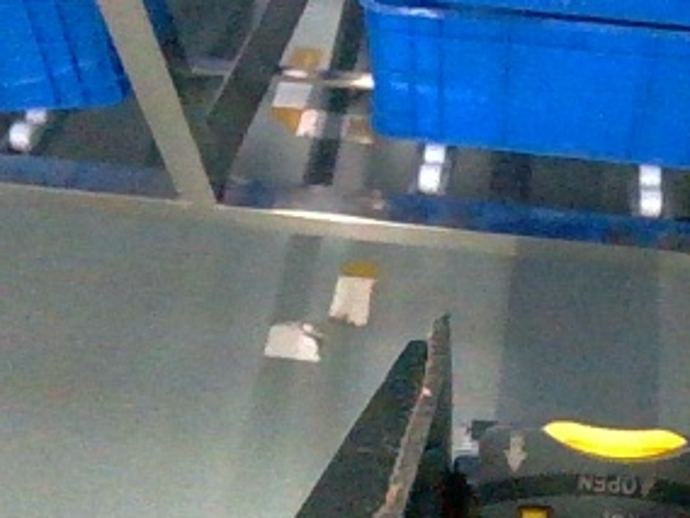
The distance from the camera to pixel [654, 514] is 8.5 centimeters.
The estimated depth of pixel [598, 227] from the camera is 94.8 centimeters.
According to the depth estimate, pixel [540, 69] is 92.3 centimeters from the camera.
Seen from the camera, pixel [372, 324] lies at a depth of 120.9 centimeters.
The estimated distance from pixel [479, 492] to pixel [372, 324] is 112.2 centimeters.
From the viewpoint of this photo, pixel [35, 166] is 105.6 centimeters away.
